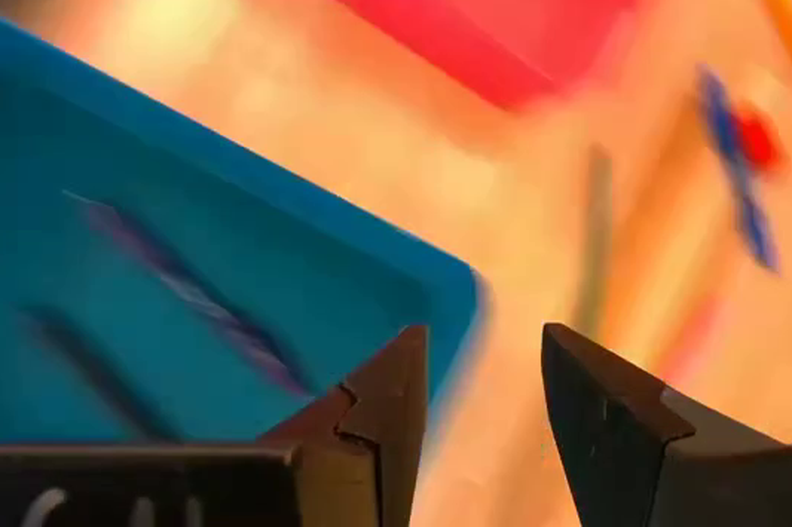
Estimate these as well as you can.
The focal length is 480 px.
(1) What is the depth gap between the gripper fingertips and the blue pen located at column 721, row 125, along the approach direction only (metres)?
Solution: 0.236 m more.
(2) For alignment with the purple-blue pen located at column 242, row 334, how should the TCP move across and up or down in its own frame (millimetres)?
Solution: You'd move 115 mm left and 61 mm down.
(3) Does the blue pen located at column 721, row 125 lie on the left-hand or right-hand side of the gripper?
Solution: For the blue pen located at column 721, row 125, it's right.
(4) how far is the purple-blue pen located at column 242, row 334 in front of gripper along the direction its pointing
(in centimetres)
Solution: Still 11.9 cm.
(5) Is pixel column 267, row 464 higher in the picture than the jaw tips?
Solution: No.
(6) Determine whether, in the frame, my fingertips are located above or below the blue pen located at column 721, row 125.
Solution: In the frame, the fingertips are below the blue pen located at column 721, row 125.
